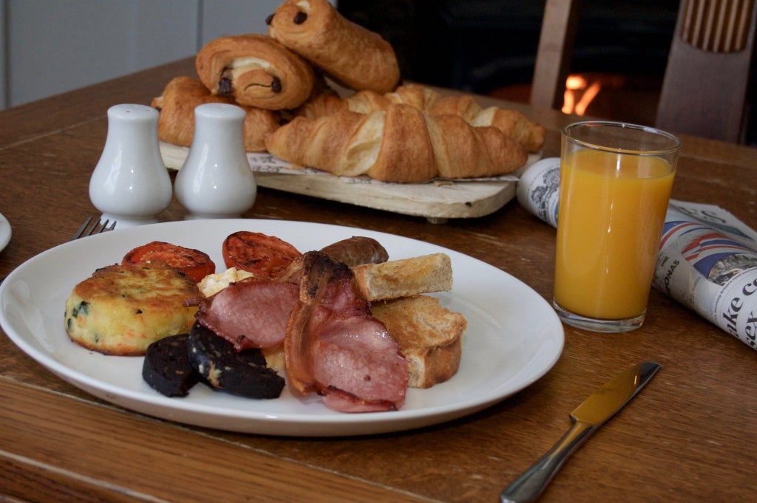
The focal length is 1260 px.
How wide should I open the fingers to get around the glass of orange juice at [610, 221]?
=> 61 millimetres
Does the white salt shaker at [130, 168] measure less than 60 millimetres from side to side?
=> yes
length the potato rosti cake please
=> 69 millimetres
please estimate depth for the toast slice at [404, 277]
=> 662 millimetres
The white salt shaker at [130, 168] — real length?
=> 77 millimetres
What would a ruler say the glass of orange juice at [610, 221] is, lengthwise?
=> 122 millimetres
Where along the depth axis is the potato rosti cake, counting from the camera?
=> 624 millimetres
